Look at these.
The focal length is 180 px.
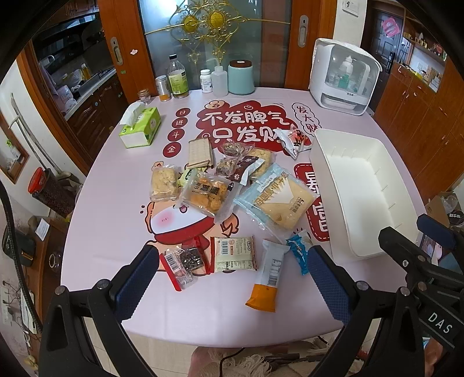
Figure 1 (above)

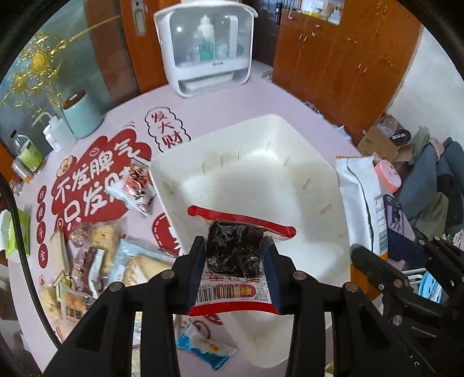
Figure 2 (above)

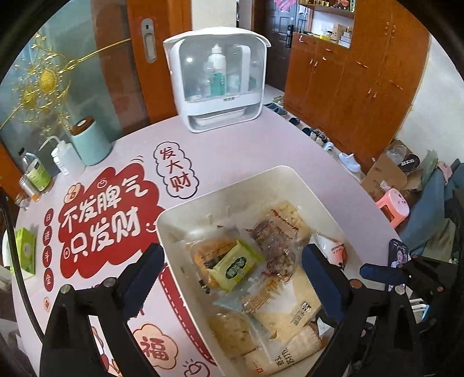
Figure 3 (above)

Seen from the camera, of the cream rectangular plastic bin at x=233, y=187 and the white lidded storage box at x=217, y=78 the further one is the white lidded storage box.
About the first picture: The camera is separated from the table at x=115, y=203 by 394 mm.
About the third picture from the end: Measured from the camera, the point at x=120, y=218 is 370 mm away.
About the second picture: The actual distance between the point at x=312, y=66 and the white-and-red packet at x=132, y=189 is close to 1973 mm.
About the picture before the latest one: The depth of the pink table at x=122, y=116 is 438 mm.
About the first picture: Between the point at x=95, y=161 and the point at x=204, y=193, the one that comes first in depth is the point at x=204, y=193.
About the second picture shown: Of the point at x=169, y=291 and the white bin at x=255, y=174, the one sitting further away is the white bin at x=255, y=174.
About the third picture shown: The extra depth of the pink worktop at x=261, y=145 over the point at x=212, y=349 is 322 mm.
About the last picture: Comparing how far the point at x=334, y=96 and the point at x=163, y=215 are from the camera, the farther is the point at x=334, y=96.
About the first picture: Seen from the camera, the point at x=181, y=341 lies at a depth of 235 mm.
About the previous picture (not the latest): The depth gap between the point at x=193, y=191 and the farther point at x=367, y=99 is 743 mm.
